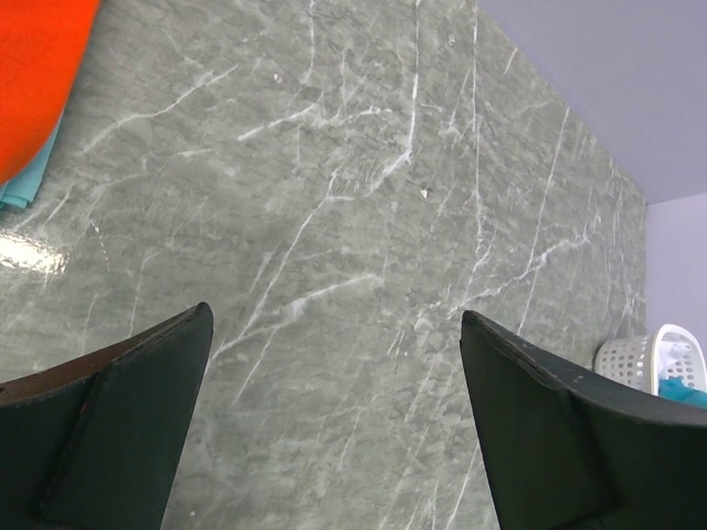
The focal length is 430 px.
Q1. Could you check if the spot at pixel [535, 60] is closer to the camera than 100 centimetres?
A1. yes

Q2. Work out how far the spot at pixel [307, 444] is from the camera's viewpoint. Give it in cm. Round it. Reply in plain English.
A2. The camera is separated from the spot at pixel [307, 444] by 32 centimetres.

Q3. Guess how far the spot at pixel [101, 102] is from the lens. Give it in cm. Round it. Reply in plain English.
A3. The camera is separated from the spot at pixel [101, 102] by 26 centimetres.

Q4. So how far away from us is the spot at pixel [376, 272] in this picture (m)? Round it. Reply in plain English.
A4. The z-distance from the camera to the spot at pixel [376, 272] is 0.38 metres.

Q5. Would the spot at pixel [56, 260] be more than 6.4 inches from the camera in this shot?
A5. yes

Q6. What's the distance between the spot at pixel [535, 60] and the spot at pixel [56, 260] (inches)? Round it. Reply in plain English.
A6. Straight-line distance, the spot at pixel [535, 60] to the spot at pixel [56, 260]: 25 inches.

